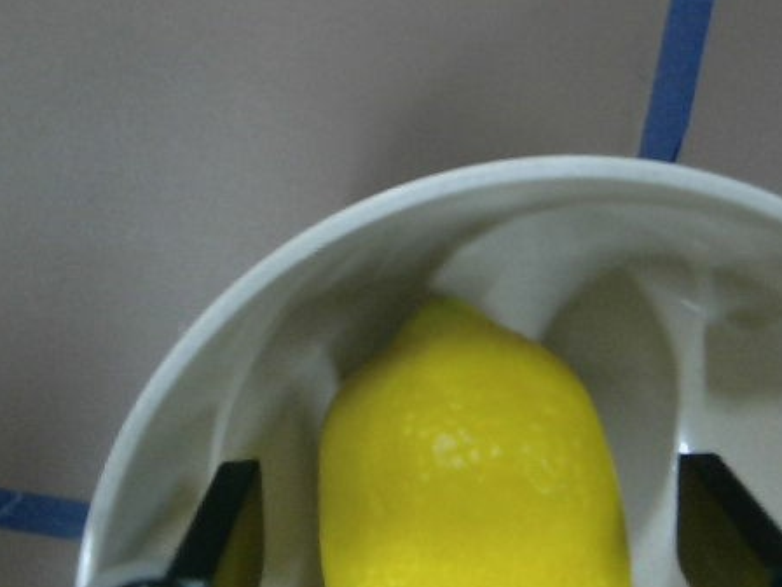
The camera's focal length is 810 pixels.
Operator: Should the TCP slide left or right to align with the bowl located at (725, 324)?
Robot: right
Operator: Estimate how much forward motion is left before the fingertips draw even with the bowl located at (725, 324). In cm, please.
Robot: The bowl located at (725, 324) is 3.0 centimetres ahead.
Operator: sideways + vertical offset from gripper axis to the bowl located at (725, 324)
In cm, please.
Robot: Move the gripper 6.2 centimetres right and 2.5 centimetres up.
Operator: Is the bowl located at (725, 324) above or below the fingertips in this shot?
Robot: In the shot, the bowl located at (725, 324) is above the fingertips.
